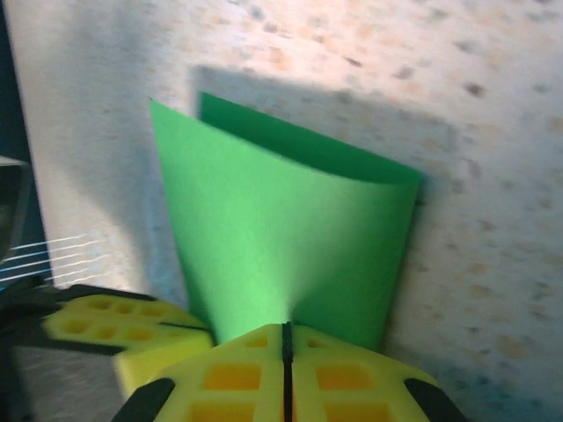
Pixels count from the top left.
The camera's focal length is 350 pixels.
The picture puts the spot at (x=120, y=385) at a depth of 12 centimeters.
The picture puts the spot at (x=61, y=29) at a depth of 27 centimeters.
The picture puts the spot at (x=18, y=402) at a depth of 12 centimeters.
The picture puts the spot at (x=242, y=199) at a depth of 11 centimeters.
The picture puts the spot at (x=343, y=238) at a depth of 8 centimeters.
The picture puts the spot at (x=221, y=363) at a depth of 7 centimeters.
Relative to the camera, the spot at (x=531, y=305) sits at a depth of 6 centimeters.
